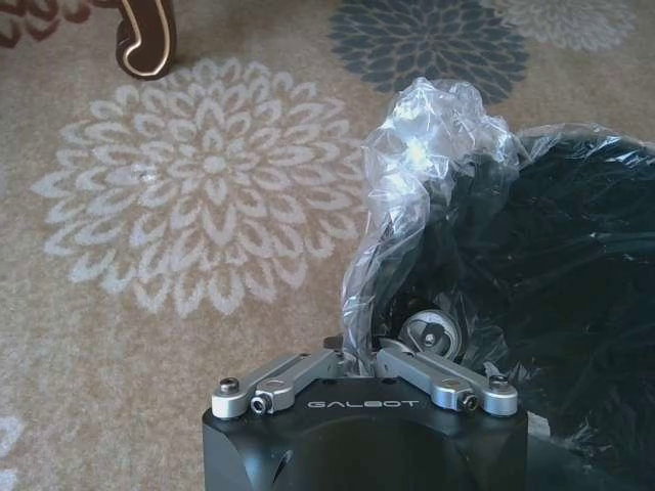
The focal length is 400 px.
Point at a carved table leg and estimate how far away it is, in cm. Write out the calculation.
Position in the image: (146, 40)
Opposite edges: (117, 39), (175, 39)
Apparent size = 175 − 117 = 58 px
Actual size ≈ 8.7 cm
Distance from the camera = focal length × actual size ÷ apparent size = 400 × 8.7 ÷ 58 = 60.0 cm
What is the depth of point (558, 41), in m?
0.778
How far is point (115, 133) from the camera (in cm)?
57.6
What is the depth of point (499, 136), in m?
0.185
